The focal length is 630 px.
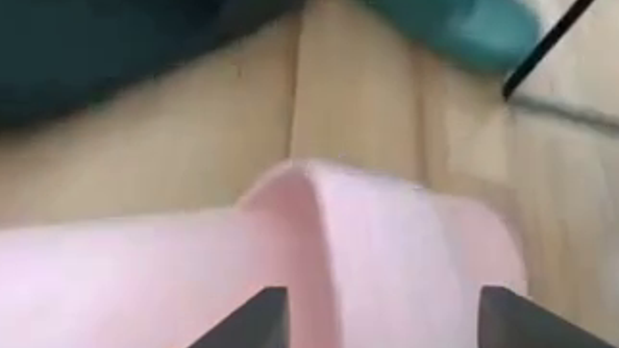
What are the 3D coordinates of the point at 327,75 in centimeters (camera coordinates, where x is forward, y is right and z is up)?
(35.8, 1.1, 5.5)

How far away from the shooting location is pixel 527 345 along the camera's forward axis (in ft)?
0.275

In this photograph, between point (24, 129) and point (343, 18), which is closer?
point (24, 129)

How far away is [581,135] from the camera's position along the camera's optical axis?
0.407 meters

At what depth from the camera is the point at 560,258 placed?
0.335m

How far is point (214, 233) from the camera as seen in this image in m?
0.242

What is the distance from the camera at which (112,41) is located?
0.923ft

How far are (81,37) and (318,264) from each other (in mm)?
145

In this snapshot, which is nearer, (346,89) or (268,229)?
(268,229)

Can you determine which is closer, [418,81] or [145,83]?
[145,83]

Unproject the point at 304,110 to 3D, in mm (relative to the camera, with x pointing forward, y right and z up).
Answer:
(335, -2, 33)

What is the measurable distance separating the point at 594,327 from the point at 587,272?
0.112 feet

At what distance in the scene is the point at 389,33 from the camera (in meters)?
0.399

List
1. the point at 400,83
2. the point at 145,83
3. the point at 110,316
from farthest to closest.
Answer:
the point at 400,83, the point at 145,83, the point at 110,316

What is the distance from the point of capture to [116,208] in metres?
0.266

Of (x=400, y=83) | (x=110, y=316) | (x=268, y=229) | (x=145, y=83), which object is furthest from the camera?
(x=400, y=83)

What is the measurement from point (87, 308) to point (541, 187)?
0.265 metres

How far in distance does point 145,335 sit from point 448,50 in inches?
10.61

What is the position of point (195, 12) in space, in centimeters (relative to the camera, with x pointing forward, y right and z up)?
(30.4, -5.4, 7.7)

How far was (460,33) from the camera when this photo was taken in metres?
0.388

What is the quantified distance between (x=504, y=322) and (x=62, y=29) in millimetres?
243

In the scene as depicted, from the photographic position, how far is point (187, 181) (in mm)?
285

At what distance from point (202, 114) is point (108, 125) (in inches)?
1.79
